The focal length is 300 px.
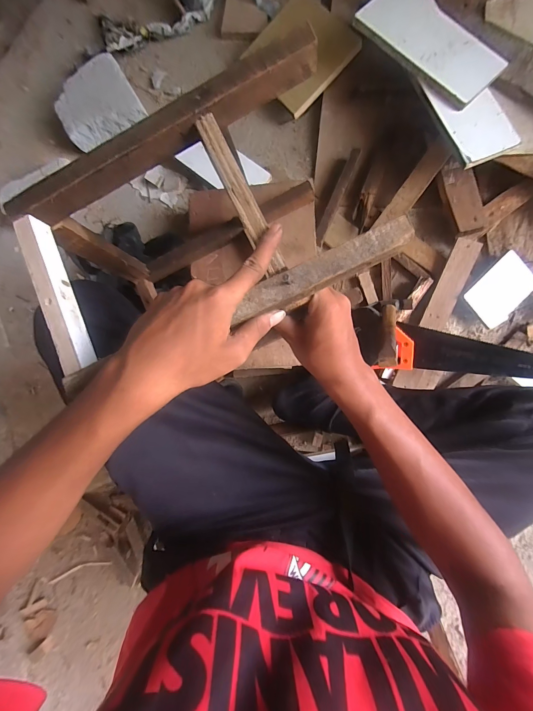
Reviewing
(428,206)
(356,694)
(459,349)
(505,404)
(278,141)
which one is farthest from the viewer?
(278,141)

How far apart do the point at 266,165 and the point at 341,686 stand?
88.0 cm

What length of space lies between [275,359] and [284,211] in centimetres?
24.8

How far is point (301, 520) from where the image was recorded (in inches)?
15.05

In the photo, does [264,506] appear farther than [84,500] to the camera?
No

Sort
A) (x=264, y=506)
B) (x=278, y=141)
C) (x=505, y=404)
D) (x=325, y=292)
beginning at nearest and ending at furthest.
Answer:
(x=325, y=292)
(x=264, y=506)
(x=505, y=404)
(x=278, y=141)

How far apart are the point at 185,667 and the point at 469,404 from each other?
1.565 feet

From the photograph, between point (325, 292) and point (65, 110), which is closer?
point (325, 292)

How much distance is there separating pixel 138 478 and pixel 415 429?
0.33 m

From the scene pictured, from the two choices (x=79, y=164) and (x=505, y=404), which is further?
(x=505, y=404)

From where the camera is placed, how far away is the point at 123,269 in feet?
1.52

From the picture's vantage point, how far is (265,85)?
28.3 centimetres

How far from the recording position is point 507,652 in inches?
8.77

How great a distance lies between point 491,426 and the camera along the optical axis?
0.43 m

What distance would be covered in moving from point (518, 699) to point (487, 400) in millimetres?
347

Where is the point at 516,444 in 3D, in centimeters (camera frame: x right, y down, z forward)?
(34.4, 12.3, 41.2)

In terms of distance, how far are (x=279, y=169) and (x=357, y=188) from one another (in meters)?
0.20

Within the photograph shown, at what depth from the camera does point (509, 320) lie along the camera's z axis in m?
0.68

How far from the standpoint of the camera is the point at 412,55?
0.58m

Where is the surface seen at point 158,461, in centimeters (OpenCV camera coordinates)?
(-13.1, 12.9, 36.5)

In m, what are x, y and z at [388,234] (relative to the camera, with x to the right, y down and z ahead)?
(0.099, -0.098, 0.243)

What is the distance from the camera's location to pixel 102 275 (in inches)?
25.88

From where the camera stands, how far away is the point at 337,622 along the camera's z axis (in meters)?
0.24
